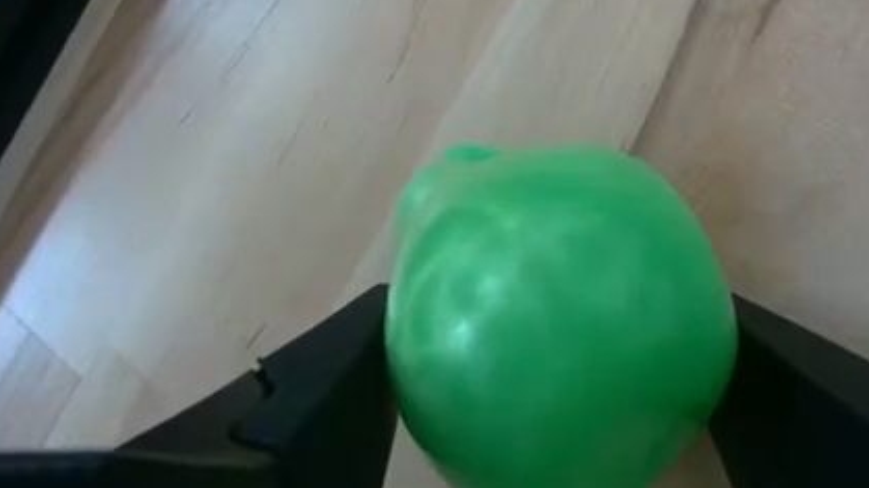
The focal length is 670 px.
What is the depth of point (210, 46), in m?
0.154
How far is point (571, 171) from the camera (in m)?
0.087
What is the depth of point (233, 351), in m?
0.141
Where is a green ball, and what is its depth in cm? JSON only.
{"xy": [565, 327], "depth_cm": 7.6}
